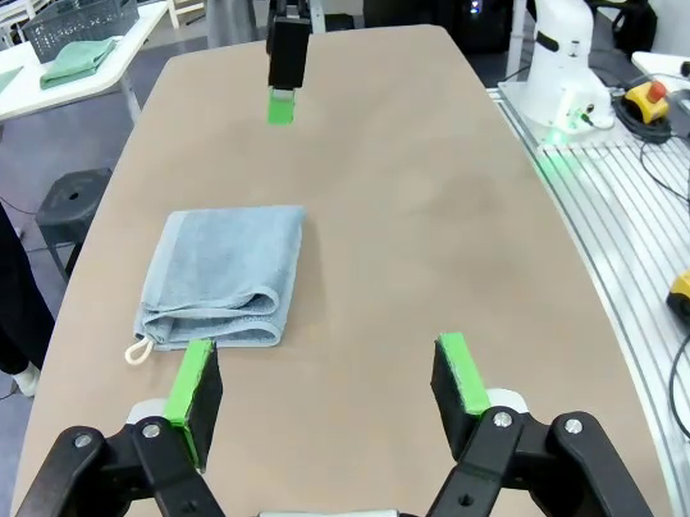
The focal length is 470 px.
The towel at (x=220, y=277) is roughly 15.7 centimetres across.
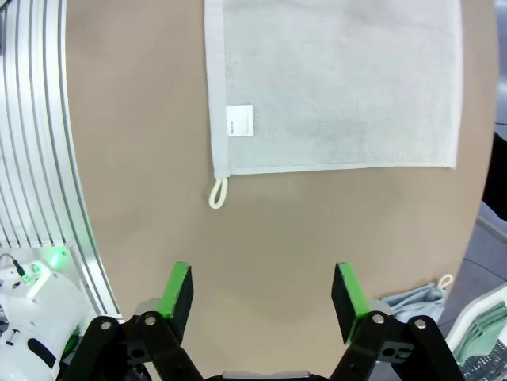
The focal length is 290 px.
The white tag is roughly 2.6 centimetres across.
